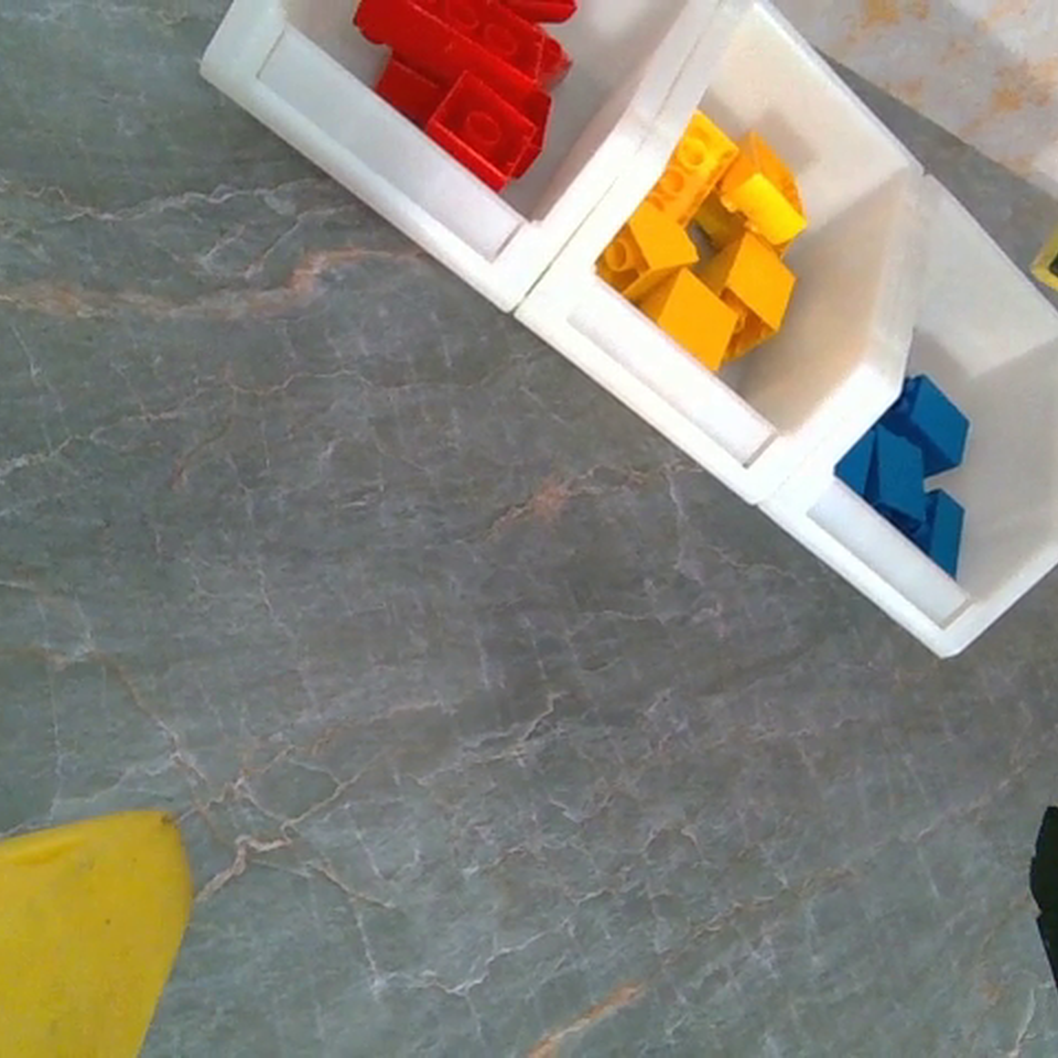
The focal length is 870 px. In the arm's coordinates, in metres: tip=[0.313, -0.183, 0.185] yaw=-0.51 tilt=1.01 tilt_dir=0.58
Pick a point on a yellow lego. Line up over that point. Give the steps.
Yellow lego: at (695, 318)
Going straight down, the gripper lands at: (219, 874)
Gap right in the picture ≈ 0.137 m
Gap up in the picture ≈ 0.205 m
Picture right, in the arm's axes = (cos(yaw), sin(yaw)) = (cos(-0.51), sin(-0.51)) = (0.873, -0.488)
Picture up, in the arm's axes = (-sin(yaw), cos(yaw)) = (0.488, 0.873)
Move = gap right × picture right + gap up × picture up = 0.137 × (0.873, -0.488) + 0.205 × (0.488, 0.873) = (0.220, 0.112) m
Goal = tip + move = (0.313, -0.183) + (0.220, 0.112) = (0.533, -0.071) m
Distance to move = √(0.220² + 0.112²) = 0.247 m
Already lined up (within 0.02 m)? 0.247 ≥ 0.02, so no
